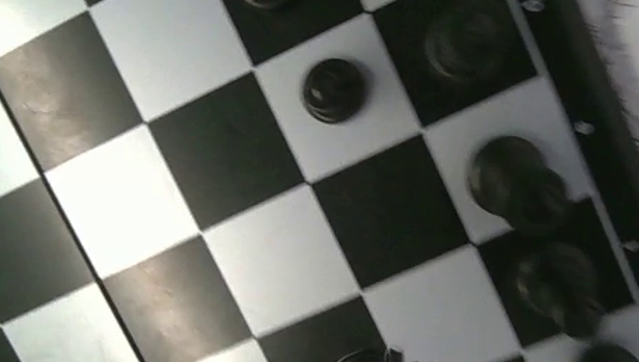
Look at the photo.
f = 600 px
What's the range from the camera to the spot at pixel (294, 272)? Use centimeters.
~15.8 cm.

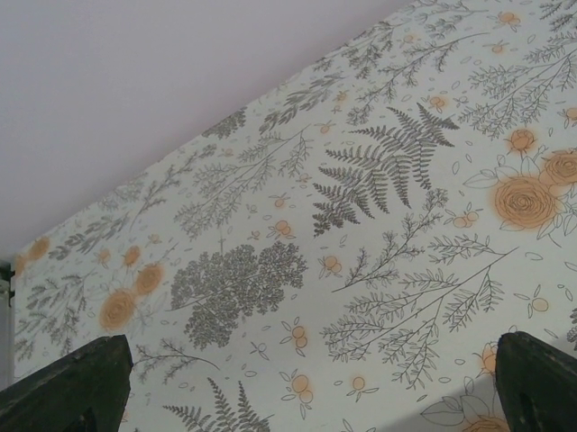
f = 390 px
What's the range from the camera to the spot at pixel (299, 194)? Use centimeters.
~36.0 cm.

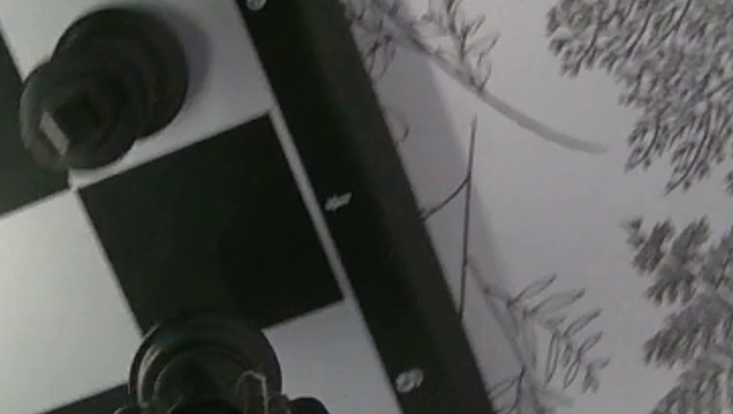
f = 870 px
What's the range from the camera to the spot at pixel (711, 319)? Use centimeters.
~16.3 cm.

